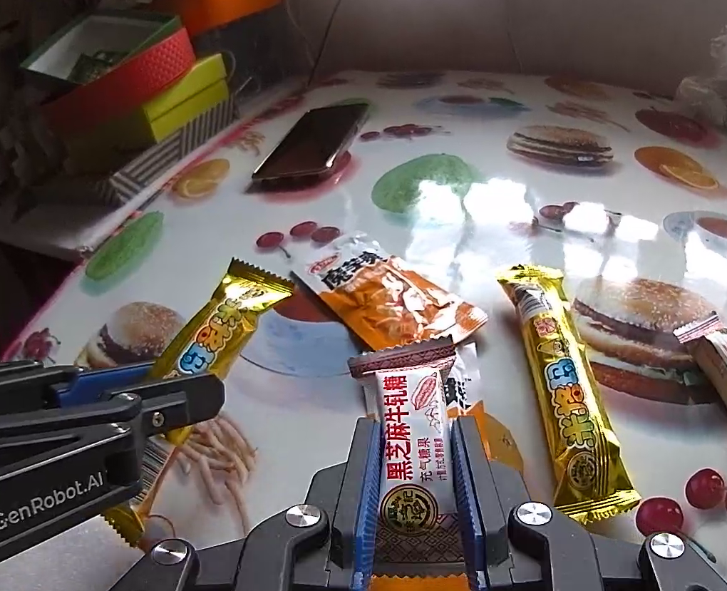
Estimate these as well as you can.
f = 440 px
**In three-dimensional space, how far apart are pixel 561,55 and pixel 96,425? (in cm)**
Approximately 62.3 centimetres.

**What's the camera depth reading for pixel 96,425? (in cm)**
Approximately 9.8 centimetres.

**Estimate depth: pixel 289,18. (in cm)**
Approximately 59.7 centimetres.

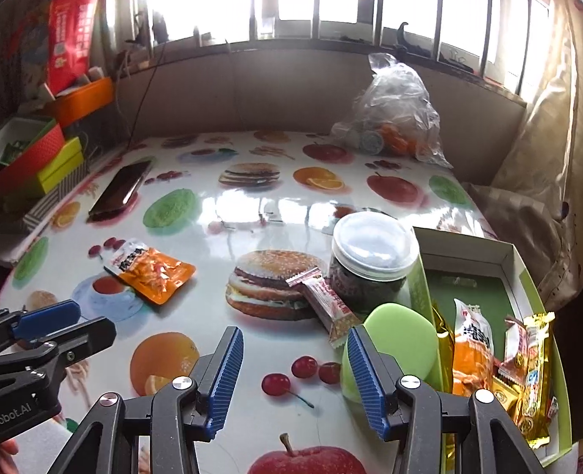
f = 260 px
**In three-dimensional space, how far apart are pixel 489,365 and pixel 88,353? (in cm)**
Approximately 26.6 centimetres.

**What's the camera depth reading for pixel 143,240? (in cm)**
Approximately 28.2 centimetres.

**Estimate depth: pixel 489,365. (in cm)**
Approximately 13.6 centimetres.

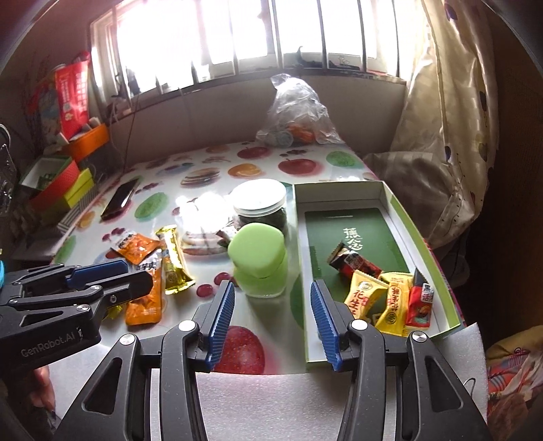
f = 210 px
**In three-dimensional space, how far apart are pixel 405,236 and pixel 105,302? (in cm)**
Approximately 31.3 centimetres.

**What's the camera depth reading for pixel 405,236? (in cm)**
Approximately 23.5 centimetres.

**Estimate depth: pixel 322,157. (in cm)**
Approximately 46.2 centimetres.

